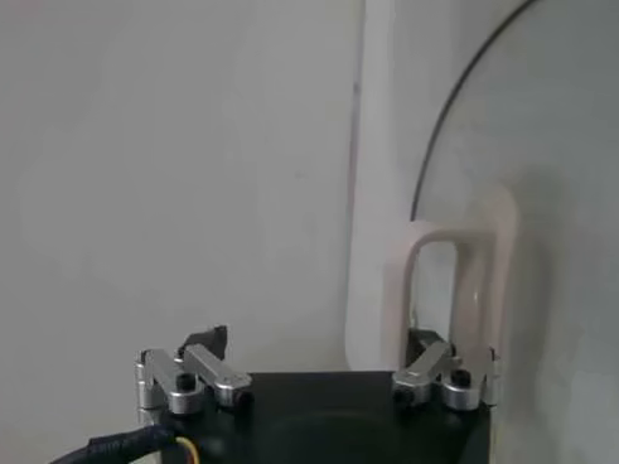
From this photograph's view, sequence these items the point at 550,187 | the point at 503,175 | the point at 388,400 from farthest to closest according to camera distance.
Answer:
the point at 503,175 → the point at 550,187 → the point at 388,400

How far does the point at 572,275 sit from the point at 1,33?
575mm

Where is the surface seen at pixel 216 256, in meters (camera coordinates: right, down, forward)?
(-0.121, 0.032, 0.528)

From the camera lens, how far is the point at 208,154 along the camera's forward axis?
500 mm

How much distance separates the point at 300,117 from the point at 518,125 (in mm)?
332

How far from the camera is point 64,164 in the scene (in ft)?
1.576

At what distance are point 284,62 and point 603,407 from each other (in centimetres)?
44.7

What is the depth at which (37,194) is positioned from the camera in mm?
483

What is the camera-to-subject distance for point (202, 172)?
1.652 feet

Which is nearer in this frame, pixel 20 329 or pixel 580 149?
pixel 580 149

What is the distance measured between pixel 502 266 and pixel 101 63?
47.5 centimetres

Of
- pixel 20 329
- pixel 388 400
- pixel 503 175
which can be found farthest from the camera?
pixel 20 329

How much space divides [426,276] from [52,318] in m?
0.479

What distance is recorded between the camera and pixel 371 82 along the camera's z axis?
45.2 centimetres

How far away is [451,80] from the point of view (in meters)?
0.274

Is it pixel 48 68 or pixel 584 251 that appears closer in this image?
pixel 584 251

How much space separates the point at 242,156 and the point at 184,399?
0.393m

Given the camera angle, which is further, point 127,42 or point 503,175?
point 127,42

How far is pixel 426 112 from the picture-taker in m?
0.312

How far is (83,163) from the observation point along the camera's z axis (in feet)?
1.586

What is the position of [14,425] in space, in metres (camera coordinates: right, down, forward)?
(-0.408, 0.267, 0.543)

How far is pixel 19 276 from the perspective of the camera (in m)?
0.501

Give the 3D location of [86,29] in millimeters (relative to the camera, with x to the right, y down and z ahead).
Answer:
(-252, -228, 452)
